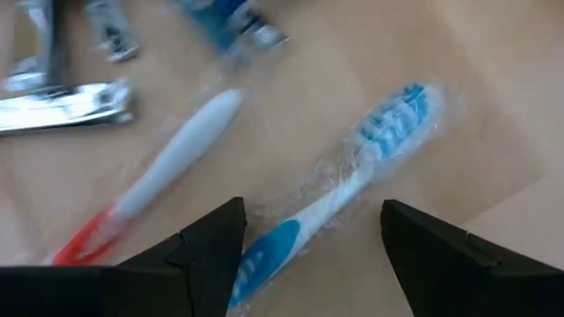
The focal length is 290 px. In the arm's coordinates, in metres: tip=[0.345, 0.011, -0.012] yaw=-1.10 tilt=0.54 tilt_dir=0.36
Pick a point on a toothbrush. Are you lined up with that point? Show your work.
Toothbrush: at (200, 132)
Spot straight below the gripper: (310, 208)
Offset right in the picture ≈ -0.041 m
Offset up in the picture ≈ 0.026 m
Picture right, in the arm's axes = (cos(yaw), sin(yaw)) = (cos(-1.10), sin(-1.10)) = (0.454, -0.891)
Picture up, in the arm's axes = (-sin(yaw), cos(yaw)) = (0.891, 0.454)
Move = offset right × picture right + offset up × picture up = -0.041 × (0.454, -0.891) + 0.026 × (0.891, 0.454) = (0.005, 0.048) m
Target = tip + move = (0.345, 0.011) + (0.005, 0.048) = (0.350, 0.059) m
Distance to move = √(0.005² + 0.048²) = 0.048 m
Lined up (within 0.02 m)? 0.048 ≥ 0.02, so no
